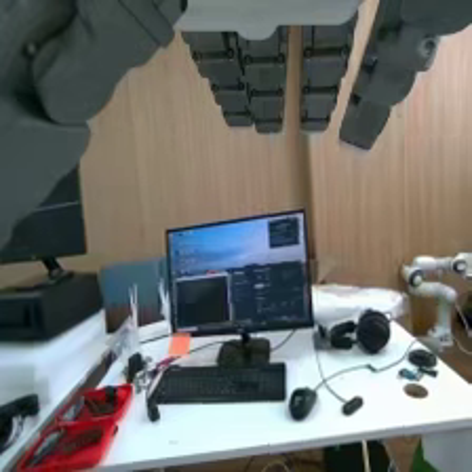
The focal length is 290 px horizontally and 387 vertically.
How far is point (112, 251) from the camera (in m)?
2.86
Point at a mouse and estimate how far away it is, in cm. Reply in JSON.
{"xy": [302, 401], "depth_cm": 78.9}
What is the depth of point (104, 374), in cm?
126.1
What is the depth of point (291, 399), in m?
0.80
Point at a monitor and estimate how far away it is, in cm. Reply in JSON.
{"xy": [247, 277], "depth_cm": 108.4}
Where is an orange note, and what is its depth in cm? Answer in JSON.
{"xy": [180, 342], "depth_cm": 110.1}
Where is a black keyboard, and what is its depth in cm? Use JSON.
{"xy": [262, 382], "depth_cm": 91.8}
